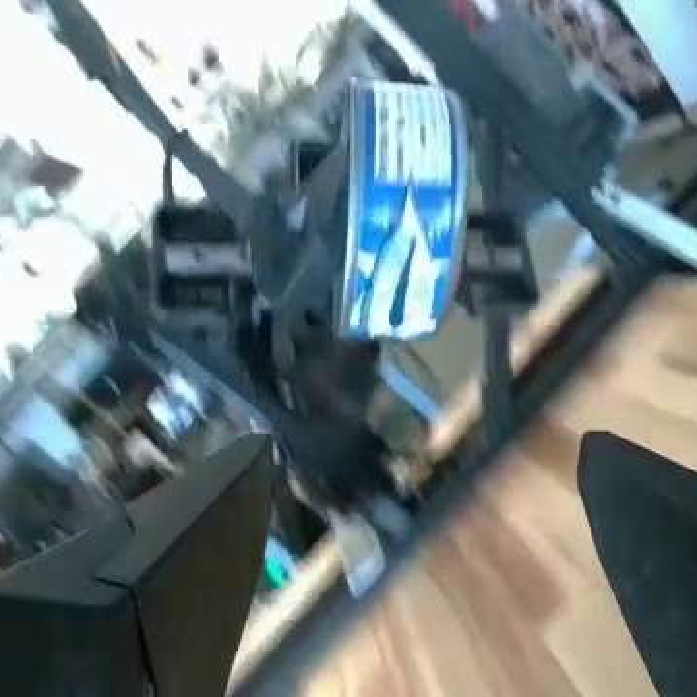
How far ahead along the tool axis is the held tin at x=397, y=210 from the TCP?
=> The along-axis distance from the fingertips to the held tin at x=397, y=210 works out to 10.2 centimetres.
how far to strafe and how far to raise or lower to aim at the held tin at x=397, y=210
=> Lining the jaws up with the held tin at x=397, y=210 requires a translation of 0.4 centimetres left and 3.1 centimetres up.
